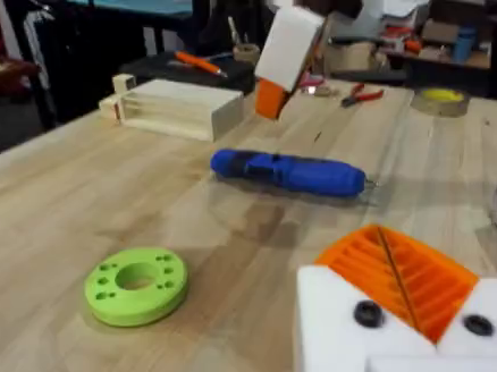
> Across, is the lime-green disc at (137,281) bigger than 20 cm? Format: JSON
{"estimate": false}
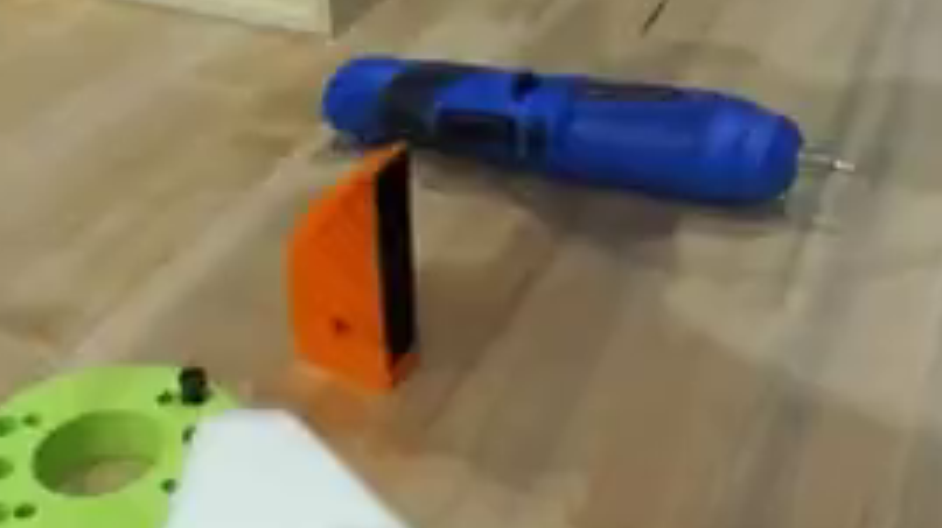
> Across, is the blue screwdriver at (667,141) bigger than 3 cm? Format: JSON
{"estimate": true}
